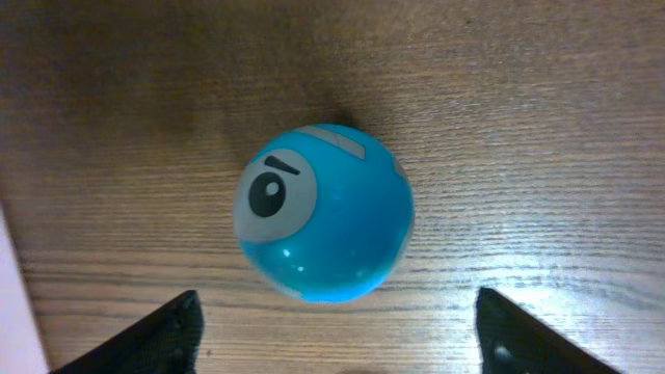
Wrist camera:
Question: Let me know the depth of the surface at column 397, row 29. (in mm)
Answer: 131 millimeters

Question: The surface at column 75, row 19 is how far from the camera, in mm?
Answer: 142 millimeters

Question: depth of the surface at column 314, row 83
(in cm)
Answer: 13.8 centimeters

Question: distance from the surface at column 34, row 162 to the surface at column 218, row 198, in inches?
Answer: 3.6 inches

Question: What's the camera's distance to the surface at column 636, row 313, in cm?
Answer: 14.6 centimeters

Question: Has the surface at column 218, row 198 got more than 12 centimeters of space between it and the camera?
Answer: Yes

